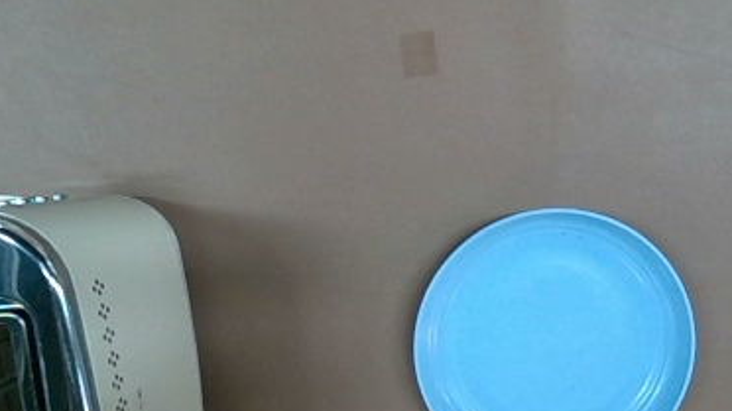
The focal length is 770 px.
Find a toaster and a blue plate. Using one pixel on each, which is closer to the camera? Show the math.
Toaster: pixel (42, 315), depth: about 37.2 cm
Blue plate: pixel (557, 321), depth: about 55.3 cm
Depths: 37.2 < 55.3
Closer to the camera: toaster
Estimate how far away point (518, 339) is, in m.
0.555
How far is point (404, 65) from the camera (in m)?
0.529
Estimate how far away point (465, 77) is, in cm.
53.1
